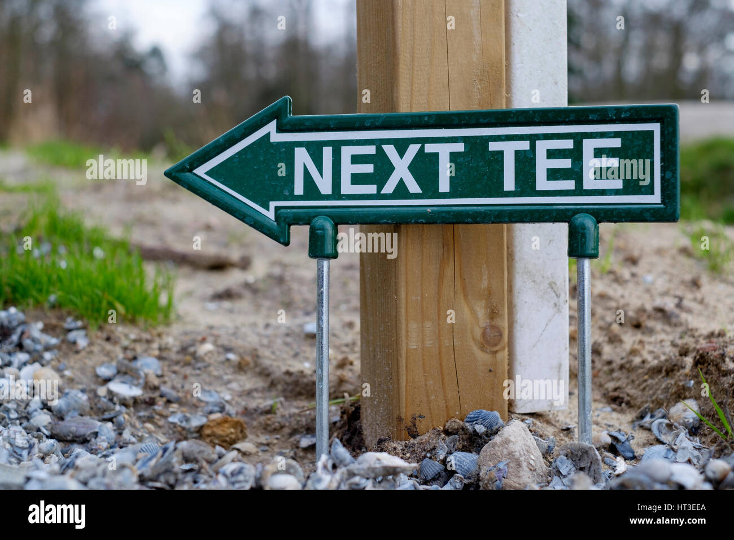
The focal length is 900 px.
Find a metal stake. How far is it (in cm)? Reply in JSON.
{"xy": [584, 306], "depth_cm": 60.2}
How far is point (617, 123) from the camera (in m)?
0.606
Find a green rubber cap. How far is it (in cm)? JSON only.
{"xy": [582, 237], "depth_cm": 59.7}
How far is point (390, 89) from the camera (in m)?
0.654
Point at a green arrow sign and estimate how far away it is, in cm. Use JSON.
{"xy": [440, 166], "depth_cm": 62.2}
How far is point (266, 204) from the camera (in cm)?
64.1
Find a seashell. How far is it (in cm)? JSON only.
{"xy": [378, 466], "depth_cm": 56.4}
